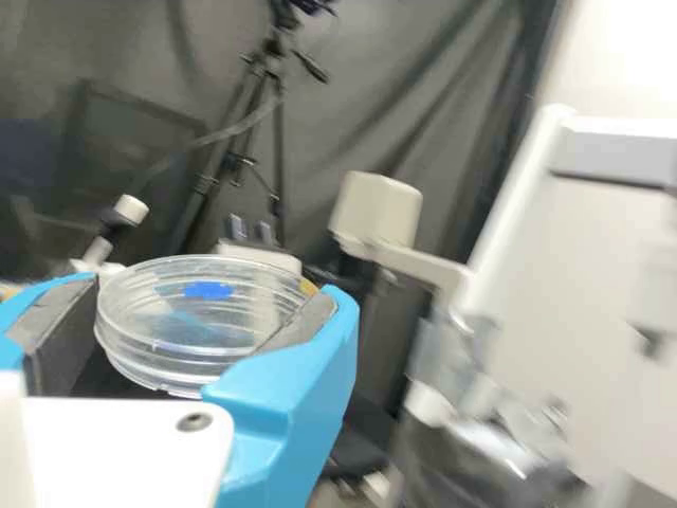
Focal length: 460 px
Question: What's the extra depth of the spot at [446, 155] beyond the microscope @ [374, 213]?
[A] 43.3cm [B] 66.9cm
Answer: [B] 66.9cm

Question: From the camera, how far is the spot at [306, 74]?
[A] 93.1cm [B] 51.1cm [C] 169.7cm [D] 28.0cm
Answer: [A] 93.1cm

Question: From the camera, how far is the spot at [493, 122]?
[A] 245.2cm [B] 113.7cm
Answer: [B] 113.7cm

Question: Find out if the spot at [234, 52] is farther than 43cm from the camera
[A] No [B] Yes
Answer: [B] Yes

Question: How far is the microscope @ [374, 213] away from the spot at [446, 155]?
[A] 47.5cm [B] 73.5cm
Answer: [B] 73.5cm

Question: Distance of the spot at [572, 130] from the lens?
[A] 76.8cm [B] 39.5cm
Answer: [B] 39.5cm

